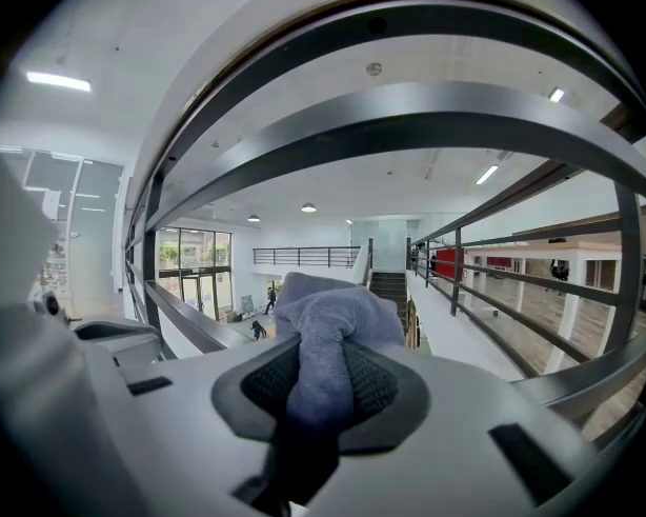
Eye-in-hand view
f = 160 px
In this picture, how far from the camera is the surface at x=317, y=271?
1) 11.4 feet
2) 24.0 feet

2) 24.0 feet

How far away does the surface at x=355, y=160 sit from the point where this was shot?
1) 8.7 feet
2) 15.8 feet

2) 15.8 feet

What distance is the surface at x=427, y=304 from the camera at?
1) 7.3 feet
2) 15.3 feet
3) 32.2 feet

1) 7.3 feet

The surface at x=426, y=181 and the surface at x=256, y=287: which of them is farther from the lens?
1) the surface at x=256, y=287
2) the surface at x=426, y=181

1) the surface at x=256, y=287

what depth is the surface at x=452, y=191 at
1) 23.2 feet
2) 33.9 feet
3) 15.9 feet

3) 15.9 feet

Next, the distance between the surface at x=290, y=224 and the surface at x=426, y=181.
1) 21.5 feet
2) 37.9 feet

1) 21.5 feet

